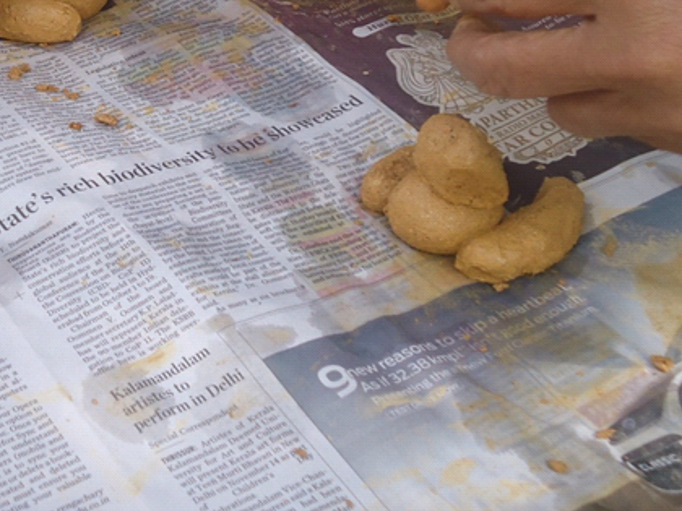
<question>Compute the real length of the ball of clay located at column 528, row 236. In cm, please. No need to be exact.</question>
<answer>6</answer>
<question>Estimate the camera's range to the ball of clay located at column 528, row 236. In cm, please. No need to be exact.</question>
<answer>62</answer>
